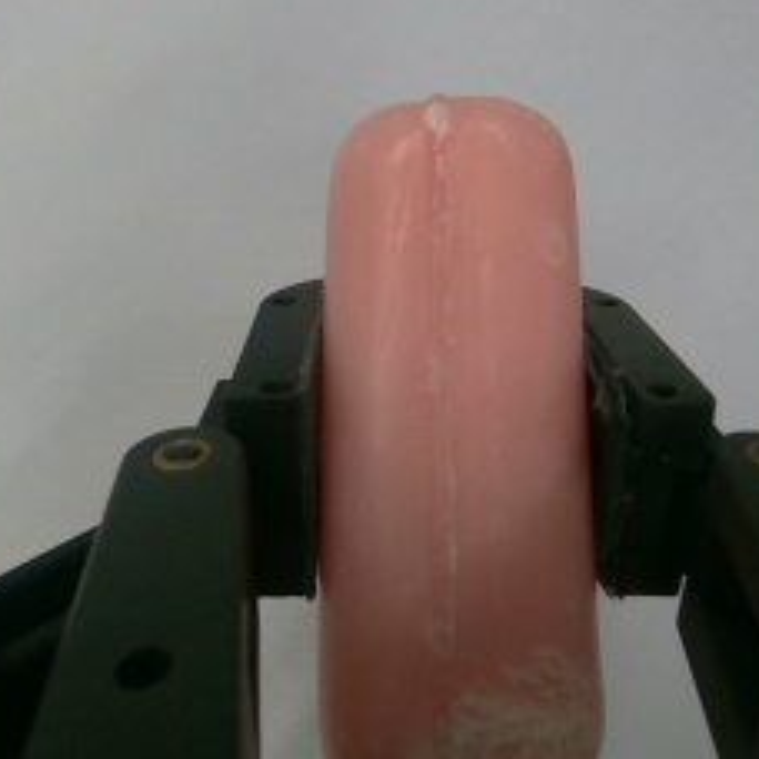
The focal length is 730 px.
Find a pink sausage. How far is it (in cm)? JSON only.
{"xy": [454, 374], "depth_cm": 7.4}
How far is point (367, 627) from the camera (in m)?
0.073
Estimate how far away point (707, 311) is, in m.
0.170
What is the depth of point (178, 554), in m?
0.061
